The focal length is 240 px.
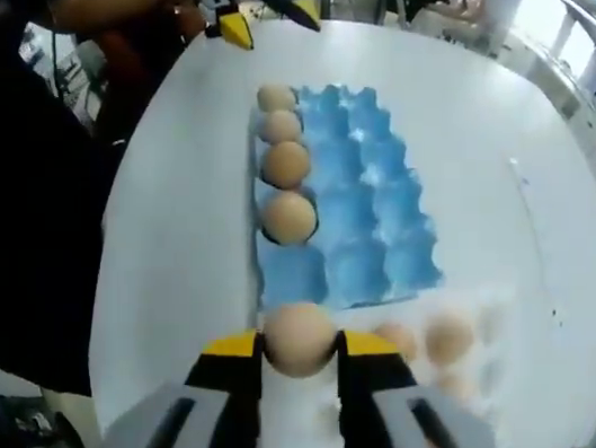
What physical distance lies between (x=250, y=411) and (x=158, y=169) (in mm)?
267

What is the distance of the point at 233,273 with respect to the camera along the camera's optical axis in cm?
19.3

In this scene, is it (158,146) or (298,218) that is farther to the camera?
(158,146)

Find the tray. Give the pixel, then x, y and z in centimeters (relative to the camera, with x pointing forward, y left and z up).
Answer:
[371, 202], at (18.4, -5.9, 1.7)

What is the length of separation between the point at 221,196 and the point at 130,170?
14.8 centimetres

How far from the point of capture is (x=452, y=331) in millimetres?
131

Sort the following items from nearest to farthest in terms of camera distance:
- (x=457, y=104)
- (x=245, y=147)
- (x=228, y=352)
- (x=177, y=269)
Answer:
(x=228, y=352) → (x=177, y=269) → (x=245, y=147) → (x=457, y=104)

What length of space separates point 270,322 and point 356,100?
25.5 cm

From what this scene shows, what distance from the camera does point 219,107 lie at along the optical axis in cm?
27.7

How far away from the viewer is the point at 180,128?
10.45 inches

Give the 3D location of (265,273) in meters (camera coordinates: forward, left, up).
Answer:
(0.165, 0.023, -0.035)

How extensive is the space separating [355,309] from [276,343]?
7.4cm

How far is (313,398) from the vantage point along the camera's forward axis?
13.0cm

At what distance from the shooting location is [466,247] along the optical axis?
19.7cm

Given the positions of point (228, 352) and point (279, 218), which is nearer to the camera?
point (228, 352)

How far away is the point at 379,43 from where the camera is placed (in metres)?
0.37

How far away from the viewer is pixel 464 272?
0.613ft

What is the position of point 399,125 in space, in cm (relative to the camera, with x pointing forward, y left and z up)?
(26.1, -12.7, 12.3)
